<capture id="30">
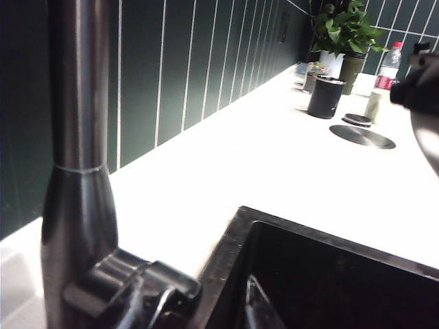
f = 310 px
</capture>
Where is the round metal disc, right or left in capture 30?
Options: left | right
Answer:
right
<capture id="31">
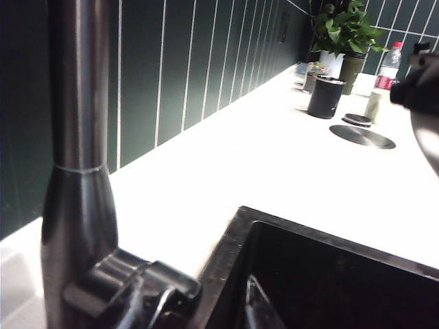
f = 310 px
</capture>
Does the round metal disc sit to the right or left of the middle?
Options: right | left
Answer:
right
